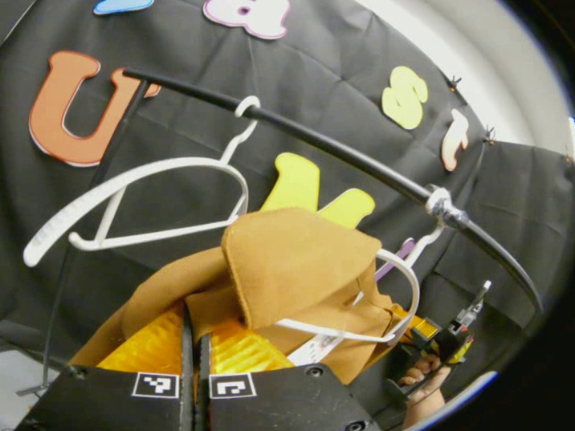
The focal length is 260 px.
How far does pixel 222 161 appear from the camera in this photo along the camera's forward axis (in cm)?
25.5

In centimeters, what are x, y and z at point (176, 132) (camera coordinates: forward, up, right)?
(48.2, 20.2, -22.9)

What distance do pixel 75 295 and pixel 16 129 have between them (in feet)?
1.81

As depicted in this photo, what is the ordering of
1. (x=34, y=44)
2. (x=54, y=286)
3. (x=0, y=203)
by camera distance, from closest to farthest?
(x=34, y=44)
(x=0, y=203)
(x=54, y=286)

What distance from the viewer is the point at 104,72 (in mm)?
375

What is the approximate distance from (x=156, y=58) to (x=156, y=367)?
24.63 inches

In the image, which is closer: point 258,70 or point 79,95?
point 79,95

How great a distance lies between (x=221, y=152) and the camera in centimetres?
53.1

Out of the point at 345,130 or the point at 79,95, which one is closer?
the point at 79,95

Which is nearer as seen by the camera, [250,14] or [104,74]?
[104,74]

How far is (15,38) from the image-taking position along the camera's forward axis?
0.19 metres

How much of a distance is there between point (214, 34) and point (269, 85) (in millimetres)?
201

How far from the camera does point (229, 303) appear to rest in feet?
0.41

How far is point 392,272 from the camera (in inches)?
32.12

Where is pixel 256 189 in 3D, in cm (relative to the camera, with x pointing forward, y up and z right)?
(58.6, 6.7, -7.0)

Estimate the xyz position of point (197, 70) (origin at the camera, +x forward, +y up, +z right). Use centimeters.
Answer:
(46.5, 37.2, -17.5)

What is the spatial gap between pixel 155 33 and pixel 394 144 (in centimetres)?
72.5

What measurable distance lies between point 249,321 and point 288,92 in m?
0.59

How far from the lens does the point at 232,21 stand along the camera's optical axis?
0.45m

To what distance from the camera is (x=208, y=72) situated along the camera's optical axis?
1.558ft

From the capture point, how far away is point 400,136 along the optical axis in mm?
704

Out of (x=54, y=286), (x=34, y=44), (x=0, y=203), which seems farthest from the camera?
(x=54, y=286)

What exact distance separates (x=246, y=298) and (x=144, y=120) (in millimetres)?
513
